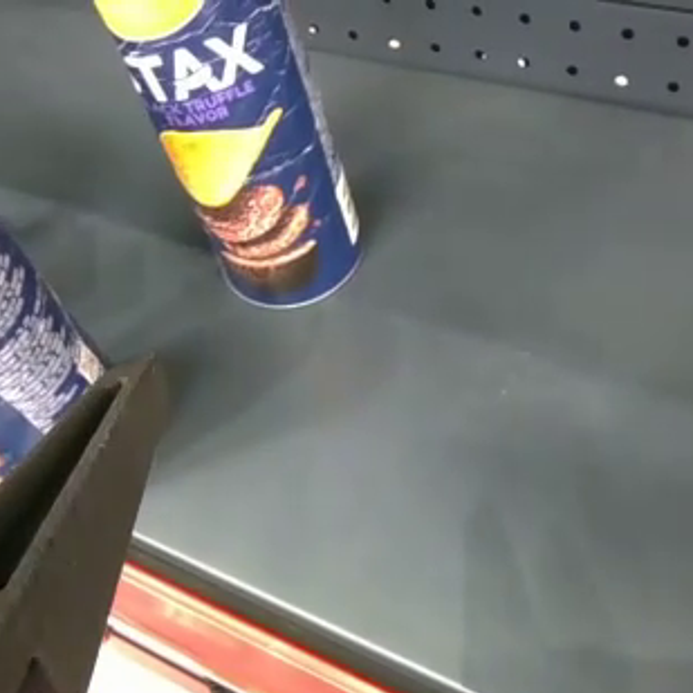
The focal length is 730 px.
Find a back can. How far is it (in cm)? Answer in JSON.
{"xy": [214, 54], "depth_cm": 22.0}
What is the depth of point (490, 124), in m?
0.371
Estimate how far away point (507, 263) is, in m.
0.322
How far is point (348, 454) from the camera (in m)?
0.282
